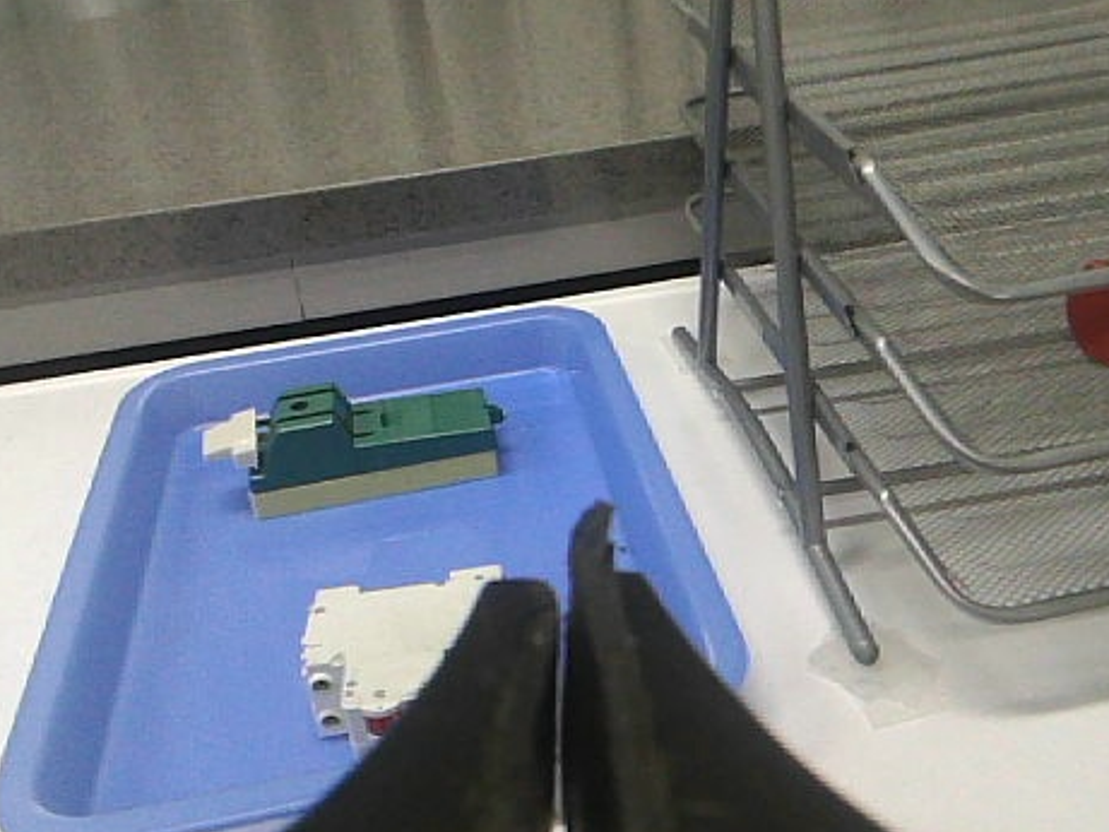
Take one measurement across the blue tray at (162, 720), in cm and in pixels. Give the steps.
True size ≈ 26.7 cm
Edges: (40, 650), (662, 463)
Size in the image = √((662 - 40)² + (650 - 463)²) = 650 px
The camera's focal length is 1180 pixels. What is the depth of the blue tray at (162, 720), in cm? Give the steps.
Distance = focal length × true size / size in the image = 1180 × 26.7 / 650 = 48.5 cm
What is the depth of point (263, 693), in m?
0.468
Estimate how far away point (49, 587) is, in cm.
54.5
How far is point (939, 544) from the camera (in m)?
0.486
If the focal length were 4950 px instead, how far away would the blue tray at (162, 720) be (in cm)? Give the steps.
Distance = focal length × true size / size in the image = 4950 × 26.7 / 650 = 203.3 cm
